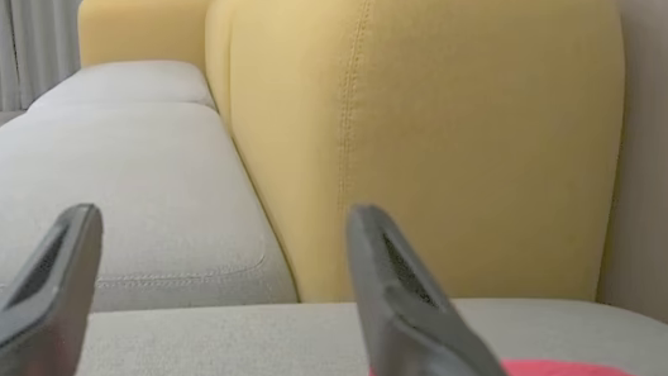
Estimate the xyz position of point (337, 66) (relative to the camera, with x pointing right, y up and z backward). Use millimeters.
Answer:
(2, 120, -623)

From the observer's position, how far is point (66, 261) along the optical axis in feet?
0.298

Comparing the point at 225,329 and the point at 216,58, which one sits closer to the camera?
the point at 225,329

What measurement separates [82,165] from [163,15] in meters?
1.993

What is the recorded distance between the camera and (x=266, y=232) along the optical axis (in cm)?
80.7

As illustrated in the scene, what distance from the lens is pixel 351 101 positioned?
618mm

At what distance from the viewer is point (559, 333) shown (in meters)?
0.529

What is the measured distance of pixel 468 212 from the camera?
659 mm

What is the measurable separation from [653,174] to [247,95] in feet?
2.389

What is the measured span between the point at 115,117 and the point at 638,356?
116.5 centimetres

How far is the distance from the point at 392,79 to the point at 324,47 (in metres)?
0.084

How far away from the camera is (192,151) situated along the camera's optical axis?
1096 millimetres

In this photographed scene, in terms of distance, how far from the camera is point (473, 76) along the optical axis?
2.034 ft

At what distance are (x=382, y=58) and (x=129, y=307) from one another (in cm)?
36.5

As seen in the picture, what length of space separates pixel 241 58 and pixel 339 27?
73.1cm

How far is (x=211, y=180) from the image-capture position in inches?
37.05

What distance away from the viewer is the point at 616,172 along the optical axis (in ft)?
2.358

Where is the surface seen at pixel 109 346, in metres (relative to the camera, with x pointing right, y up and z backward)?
(-0.162, -0.116, -0.436)

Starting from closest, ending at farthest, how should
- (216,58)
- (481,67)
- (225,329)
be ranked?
(225,329) < (481,67) < (216,58)

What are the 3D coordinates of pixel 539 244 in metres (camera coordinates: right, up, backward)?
(0.206, -0.058, -0.690)

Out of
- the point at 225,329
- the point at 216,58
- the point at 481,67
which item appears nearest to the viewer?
the point at 225,329

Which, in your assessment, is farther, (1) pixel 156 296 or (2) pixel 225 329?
(1) pixel 156 296

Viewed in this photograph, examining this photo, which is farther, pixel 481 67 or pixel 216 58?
pixel 216 58
